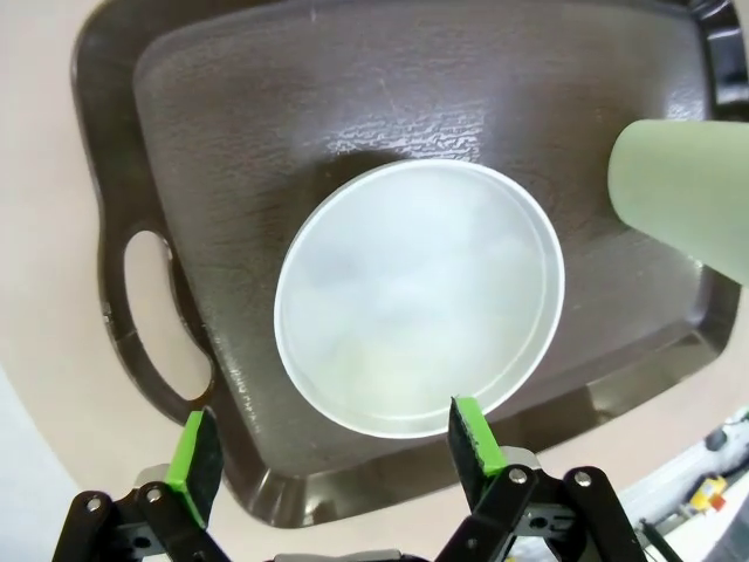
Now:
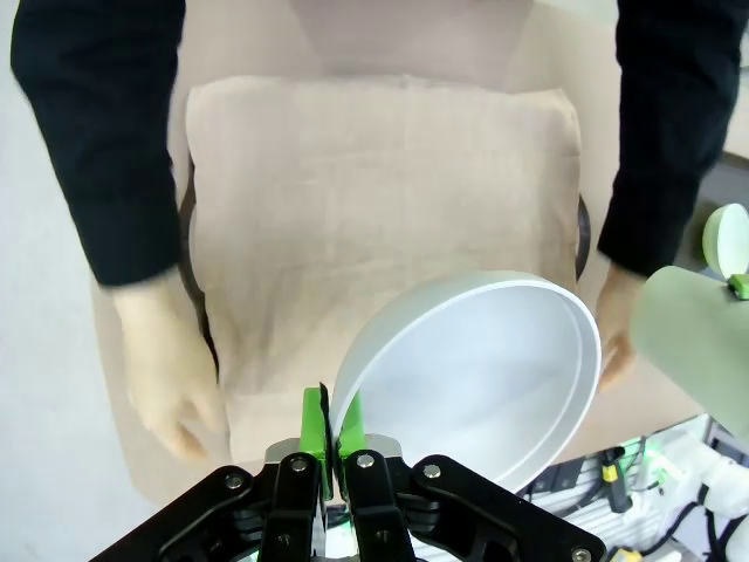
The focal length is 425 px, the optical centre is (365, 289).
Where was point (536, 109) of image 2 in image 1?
out of view
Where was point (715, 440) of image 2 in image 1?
out of view
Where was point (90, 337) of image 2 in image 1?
[54, 466]
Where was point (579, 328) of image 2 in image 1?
moved
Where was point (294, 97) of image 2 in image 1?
out of view
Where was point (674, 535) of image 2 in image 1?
out of view
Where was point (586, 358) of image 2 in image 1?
moved
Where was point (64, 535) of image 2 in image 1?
out of view
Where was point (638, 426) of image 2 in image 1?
out of view
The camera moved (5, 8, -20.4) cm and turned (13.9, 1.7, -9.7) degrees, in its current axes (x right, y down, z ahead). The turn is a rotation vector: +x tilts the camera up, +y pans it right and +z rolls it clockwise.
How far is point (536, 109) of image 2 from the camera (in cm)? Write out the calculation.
Match in image 1: out of view, so can't triangulate
Depth by eye ≈ 40.8 cm
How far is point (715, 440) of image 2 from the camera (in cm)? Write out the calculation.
Match in image 1: out of view, so can't triangulate
Depth by eye ≈ 78.2 cm
